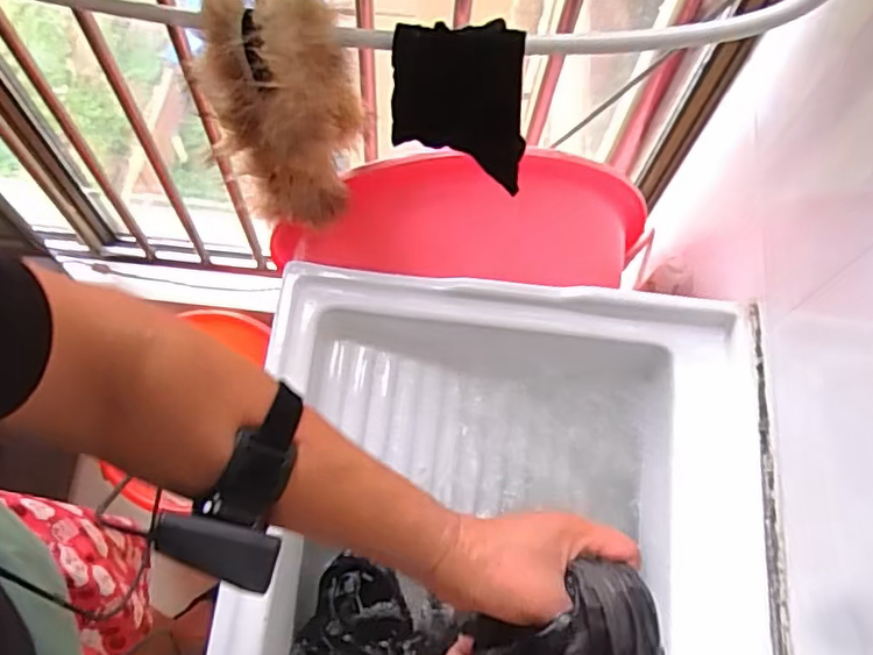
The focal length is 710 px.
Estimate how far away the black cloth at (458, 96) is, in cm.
69.7
